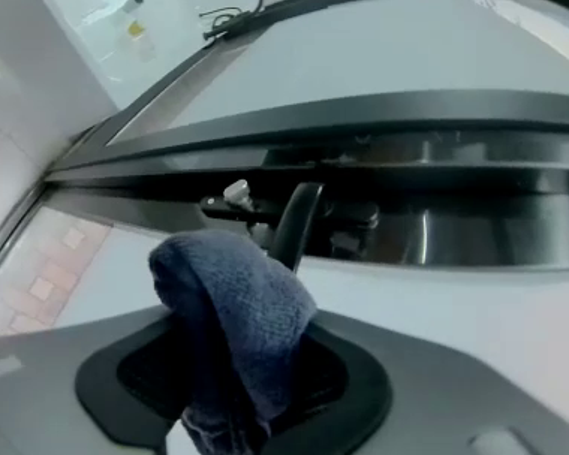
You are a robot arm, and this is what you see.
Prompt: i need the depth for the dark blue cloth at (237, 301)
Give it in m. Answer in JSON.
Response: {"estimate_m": 0.083}

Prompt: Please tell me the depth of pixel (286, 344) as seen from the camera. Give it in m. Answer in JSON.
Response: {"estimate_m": 0.088}

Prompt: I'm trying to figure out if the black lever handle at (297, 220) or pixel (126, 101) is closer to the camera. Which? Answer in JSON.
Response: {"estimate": "black lever handle at (297, 220)"}

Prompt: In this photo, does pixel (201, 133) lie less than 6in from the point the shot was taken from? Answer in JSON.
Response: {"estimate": false}

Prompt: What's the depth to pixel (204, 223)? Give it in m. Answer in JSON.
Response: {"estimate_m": 0.271}

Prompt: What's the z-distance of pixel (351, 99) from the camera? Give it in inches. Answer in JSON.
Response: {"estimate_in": 9.6}

